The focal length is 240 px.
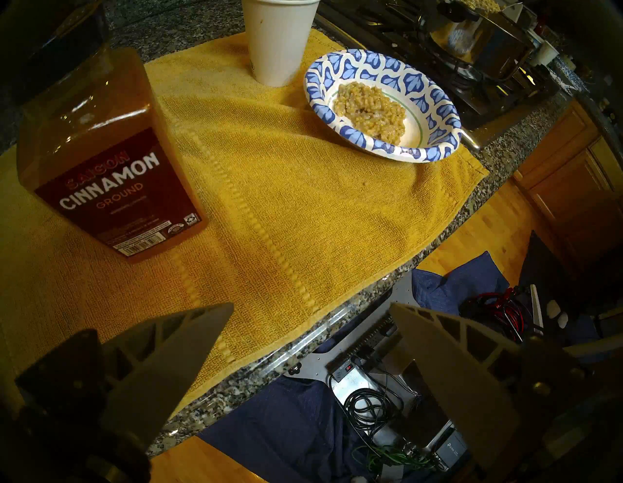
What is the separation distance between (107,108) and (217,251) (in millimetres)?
129

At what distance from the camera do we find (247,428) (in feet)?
2.63

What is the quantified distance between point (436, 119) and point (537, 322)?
56.67 inches

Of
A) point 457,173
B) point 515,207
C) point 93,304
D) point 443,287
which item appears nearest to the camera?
point 93,304

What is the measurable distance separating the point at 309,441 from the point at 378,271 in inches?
38.14

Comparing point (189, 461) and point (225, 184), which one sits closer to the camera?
point (225, 184)

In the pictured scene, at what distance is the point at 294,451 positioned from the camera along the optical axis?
80.1 centimetres

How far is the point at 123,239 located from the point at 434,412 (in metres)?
0.99

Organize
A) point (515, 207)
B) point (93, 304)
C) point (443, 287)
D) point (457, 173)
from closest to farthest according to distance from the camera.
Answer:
1. point (93, 304)
2. point (457, 173)
3. point (443, 287)
4. point (515, 207)

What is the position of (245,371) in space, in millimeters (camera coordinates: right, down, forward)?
(-49, 97, 169)

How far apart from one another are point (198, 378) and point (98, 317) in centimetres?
9.3

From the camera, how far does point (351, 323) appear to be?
964mm

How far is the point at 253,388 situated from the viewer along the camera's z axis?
0.17 m

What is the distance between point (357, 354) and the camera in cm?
87.1

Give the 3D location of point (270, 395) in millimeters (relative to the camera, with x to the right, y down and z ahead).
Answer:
(-157, 590, 856)

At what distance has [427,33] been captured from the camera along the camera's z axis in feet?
1.01

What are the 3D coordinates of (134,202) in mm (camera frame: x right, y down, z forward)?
(-99, -22, 121)

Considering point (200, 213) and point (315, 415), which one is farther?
point (315, 415)

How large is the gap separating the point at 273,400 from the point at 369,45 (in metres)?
1.08

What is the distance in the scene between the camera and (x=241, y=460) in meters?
0.75

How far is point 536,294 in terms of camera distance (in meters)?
1.16

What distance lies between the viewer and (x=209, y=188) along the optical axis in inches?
8.30
